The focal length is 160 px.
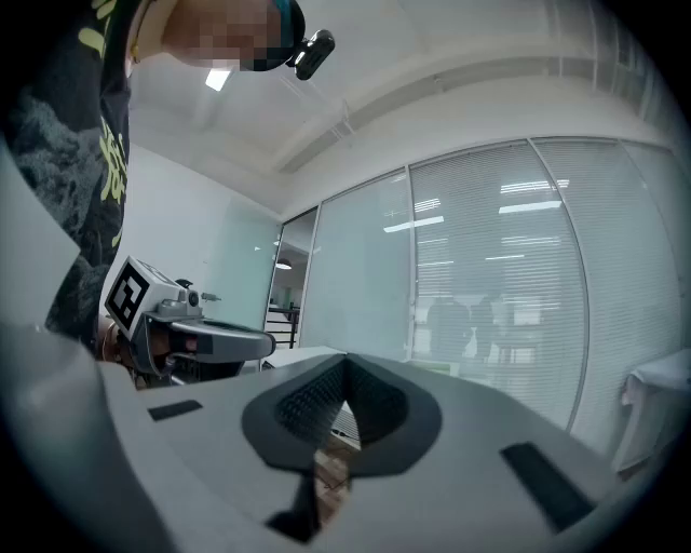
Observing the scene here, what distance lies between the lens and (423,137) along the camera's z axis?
1.301m

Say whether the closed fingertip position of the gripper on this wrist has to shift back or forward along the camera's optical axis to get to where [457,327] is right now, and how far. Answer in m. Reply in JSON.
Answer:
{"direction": "forward", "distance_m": 0.642}

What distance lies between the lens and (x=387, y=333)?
3.257 ft

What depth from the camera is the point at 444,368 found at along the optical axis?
0.719m

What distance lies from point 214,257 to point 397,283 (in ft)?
6.920

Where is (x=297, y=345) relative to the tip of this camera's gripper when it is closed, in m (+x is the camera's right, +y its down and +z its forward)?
(-0.457, 0.608, 1.330)

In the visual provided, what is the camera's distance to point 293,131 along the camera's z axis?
222.9cm

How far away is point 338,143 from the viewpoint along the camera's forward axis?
241.2 cm

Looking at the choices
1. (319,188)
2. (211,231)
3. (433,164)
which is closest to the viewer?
(433,164)

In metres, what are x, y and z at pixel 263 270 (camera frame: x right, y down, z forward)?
(-1.193, -0.066, 2.206)

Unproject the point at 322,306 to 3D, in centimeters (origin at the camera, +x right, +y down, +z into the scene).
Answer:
(-21.6, 27.5, 141.8)

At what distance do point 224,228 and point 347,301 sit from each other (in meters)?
1.914

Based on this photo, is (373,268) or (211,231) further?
(211,231)

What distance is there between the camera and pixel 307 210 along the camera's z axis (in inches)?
85.18

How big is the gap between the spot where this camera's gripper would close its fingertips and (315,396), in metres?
0.035

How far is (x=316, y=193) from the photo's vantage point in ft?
7.048

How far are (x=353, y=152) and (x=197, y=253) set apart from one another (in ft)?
7.970

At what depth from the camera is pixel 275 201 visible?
2.624 metres

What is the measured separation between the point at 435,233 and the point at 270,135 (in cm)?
323.0

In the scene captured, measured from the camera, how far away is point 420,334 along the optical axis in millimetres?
861

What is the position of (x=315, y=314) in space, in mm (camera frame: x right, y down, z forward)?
(-278, 358, 1433)

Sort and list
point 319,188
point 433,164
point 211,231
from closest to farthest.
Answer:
point 433,164 < point 211,231 < point 319,188

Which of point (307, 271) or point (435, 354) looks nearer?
point (435, 354)

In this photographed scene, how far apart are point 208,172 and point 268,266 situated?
1732 millimetres

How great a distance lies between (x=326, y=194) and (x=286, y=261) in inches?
46.02

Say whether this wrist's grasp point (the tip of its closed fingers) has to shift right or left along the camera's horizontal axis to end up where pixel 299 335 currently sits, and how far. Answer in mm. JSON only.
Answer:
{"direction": "left", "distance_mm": 442}

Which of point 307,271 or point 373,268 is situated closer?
point 373,268
